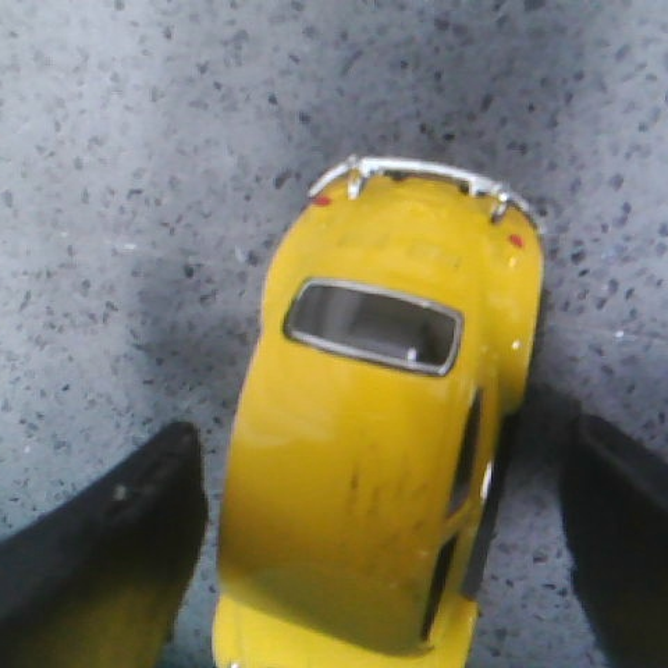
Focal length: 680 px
hand-frame displacement to the yellow beetle seen at x=386, y=376 - 0.001 metres right; 0.029 metres up; 0.010 metres back
gripper move toward the chrome bumper seen at x=355, y=167 - 0.004 metres left; 0.052 metres up; 0.027 metres forward
